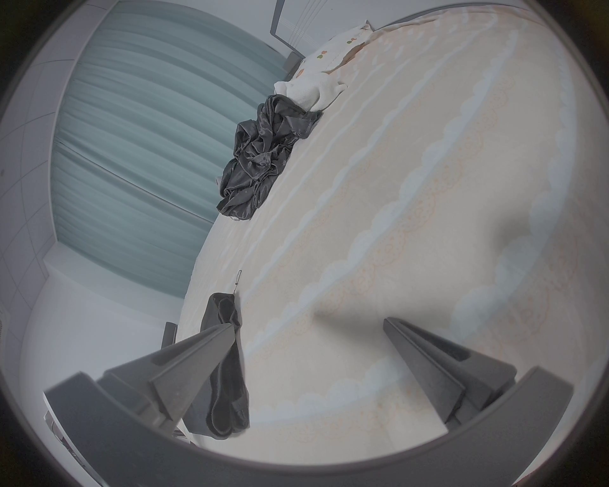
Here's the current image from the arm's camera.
Prompt: Which of the spot at (446, 242) and the spot at (219, 167) is at the front, depth-wise?
Response: The spot at (446, 242) is nearer the lens.

Prompt: Which of the spot at (372, 246) and the spot at (390, 366) is at the front, depth-wise?
Response: The spot at (390, 366) is nearer the lens.

Prompt: Which of the spot at (182, 286) and the spot at (415, 218) is at the front, depth-wise?
Response: The spot at (415, 218) is nearer the lens.

Prompt: What's the depth of the spot at (177, 309) in this frame? [m]
Response: I'd say 2.092m.

